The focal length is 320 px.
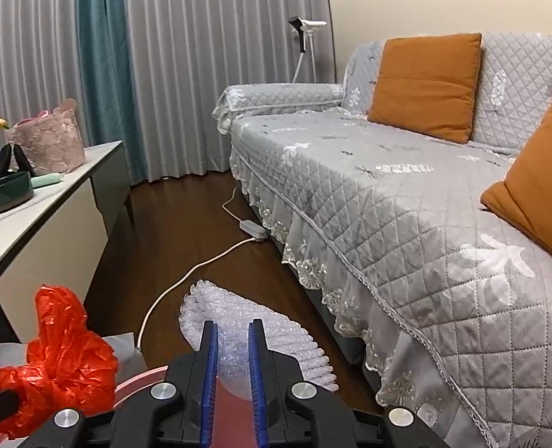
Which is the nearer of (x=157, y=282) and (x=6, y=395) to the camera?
(x=6, y=395)

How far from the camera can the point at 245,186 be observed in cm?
133.2

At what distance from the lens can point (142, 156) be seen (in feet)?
6.520

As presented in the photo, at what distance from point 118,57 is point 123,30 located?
205 millimetres

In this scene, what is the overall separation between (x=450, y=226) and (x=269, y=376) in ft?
1.045

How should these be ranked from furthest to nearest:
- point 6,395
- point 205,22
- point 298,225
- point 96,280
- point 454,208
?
point 205,22 → point 96,280 → point 298,225 → point 454,208 → point 6,395

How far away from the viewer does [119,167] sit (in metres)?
1.157

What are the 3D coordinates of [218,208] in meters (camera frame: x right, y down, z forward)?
(-0.284, -0.078, 1.551)

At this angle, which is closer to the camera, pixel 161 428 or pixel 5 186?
pixel 161 428

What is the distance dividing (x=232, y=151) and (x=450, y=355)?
4.723ft

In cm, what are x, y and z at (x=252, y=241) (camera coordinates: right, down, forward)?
(-8.9, 6.7, 121.5)

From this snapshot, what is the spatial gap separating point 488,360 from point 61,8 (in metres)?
2.521

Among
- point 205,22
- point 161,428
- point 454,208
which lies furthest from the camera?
point 205,22

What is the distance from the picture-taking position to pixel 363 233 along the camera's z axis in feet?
1.544

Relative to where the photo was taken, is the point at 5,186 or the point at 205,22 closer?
the point at 5,186

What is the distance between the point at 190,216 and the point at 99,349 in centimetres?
133.2

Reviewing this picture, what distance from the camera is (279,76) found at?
2.065 meters

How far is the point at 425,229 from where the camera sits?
1.141 ft

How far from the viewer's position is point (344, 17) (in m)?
1.770

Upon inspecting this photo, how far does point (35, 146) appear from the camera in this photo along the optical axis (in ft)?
2.187

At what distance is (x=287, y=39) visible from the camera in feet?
6.448

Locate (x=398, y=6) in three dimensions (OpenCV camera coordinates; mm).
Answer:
(653, -1092, 1225)

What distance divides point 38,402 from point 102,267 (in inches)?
41.60
